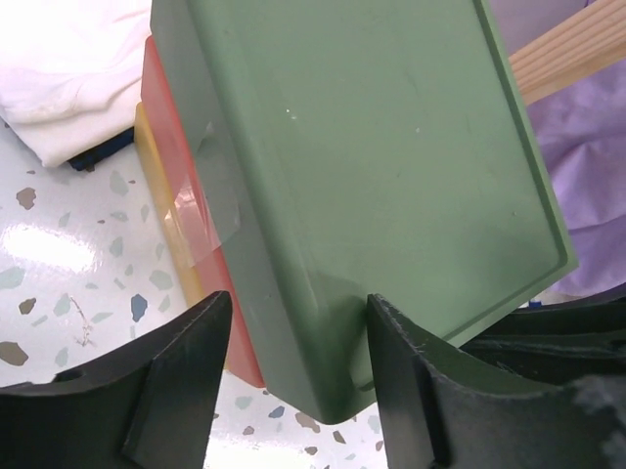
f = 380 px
(1) By what amount is the surface at 509,88 deeper than the surface at 369,327, in centimetres? Roughly is fine. Leave out the unit.
Solution: 8
(2) camera to the surface at 258,154 distance pls
Report lengths in centimetres. Roughly is fine. Leave out the unit.
Solution: 14
(3) How far apart are the surface at 369,327 and the surface at 127,57 in real space, point to point, in centimetres? Roughly is fine. Leave out the unit.
Solution: 29
(4) Is it the surface at 74,379 or the surface at 262,295 that's closer to the camera?
Solution: surface at 74,379
(5) Guess how far the surface at 127,57 is from the lens. Report lengths in centimetres. Roughly is fine. Leave out the unit.
Solution: 30
